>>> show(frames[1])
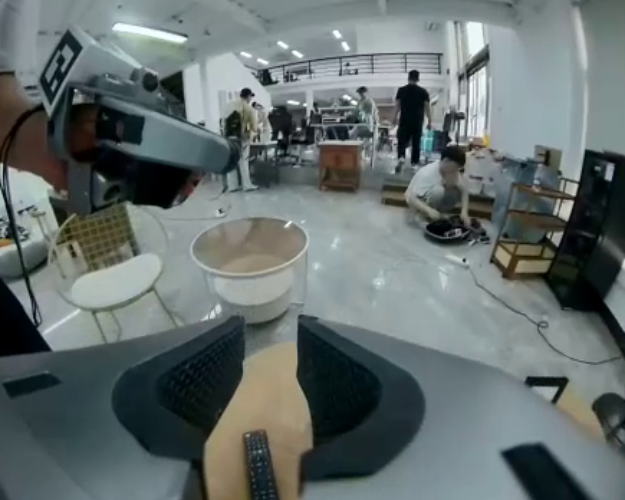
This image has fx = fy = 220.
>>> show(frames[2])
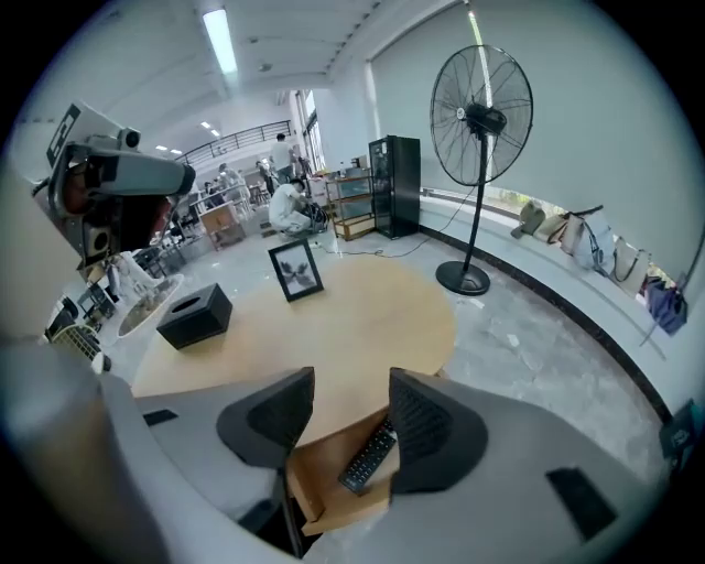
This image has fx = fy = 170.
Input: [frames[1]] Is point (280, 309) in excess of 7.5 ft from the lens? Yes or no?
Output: no
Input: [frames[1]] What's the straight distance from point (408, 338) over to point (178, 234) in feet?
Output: 6.9 ft
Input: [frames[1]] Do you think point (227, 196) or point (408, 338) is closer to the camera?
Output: point (408, 338)
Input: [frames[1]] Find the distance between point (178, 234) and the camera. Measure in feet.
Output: 6.4 ft
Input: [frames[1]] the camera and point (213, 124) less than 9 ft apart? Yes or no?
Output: no
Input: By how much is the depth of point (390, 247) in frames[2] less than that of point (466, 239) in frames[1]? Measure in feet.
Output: 1.1 ft
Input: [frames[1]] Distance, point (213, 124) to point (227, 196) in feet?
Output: 6.6 ft
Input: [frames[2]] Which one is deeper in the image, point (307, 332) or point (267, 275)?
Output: point (267, 275)
